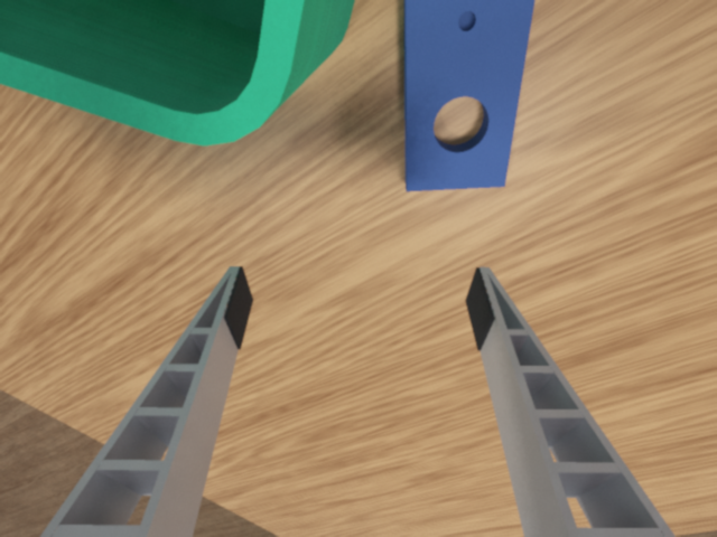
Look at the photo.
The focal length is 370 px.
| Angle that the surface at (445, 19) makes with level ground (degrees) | 0 |
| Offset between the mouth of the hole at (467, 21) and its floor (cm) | 0.4 |
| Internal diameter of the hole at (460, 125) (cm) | 2.4 |
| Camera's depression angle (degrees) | 54 |
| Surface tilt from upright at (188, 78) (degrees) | 0 |
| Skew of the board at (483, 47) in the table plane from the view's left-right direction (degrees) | 85 |
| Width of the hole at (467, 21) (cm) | 0.7 |
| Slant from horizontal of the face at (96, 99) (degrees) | 0 |
